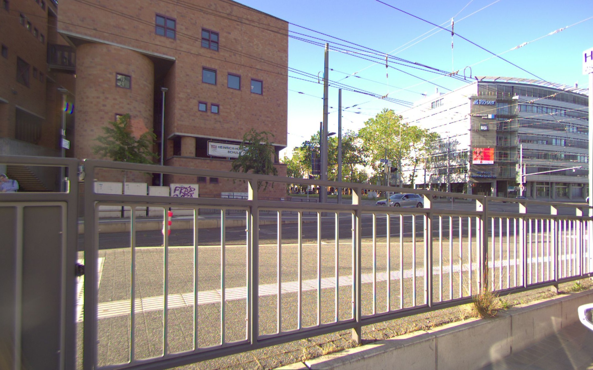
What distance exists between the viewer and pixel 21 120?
30.0 meters

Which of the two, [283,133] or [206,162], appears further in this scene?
[283,133]

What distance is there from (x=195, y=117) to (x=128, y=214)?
60.7 feet

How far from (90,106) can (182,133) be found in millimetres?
7223

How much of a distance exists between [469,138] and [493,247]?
6923 centimetres

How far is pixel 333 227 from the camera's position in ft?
37.5

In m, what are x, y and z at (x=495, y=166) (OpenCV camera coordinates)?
(43.32, -4.49, 66.88)

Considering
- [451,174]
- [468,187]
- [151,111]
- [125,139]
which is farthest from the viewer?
[451,174]

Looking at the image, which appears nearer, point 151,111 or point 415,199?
point 415,199

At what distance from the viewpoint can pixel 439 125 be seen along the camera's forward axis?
74.7 meters

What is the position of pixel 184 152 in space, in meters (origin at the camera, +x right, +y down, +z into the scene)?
(-10.82, -3.13, 28.71)

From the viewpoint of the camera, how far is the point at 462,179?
6752cm

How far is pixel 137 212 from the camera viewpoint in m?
12.4

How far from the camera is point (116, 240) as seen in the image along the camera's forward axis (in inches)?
312

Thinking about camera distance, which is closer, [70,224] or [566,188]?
[70,224]

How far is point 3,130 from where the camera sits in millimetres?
25674

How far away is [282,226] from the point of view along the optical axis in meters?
11.6

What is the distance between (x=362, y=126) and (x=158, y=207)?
208ft

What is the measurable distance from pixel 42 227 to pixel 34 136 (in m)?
32.0

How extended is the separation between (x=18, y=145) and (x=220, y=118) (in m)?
16.1

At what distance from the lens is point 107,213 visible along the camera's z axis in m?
11.9

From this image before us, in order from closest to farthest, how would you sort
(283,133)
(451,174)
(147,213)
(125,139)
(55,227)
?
(55,227) → (147,213) → (125,139) → (283,133) → (451,174)

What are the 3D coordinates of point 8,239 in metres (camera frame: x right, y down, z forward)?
(-7.58, 1.31, 7.93)
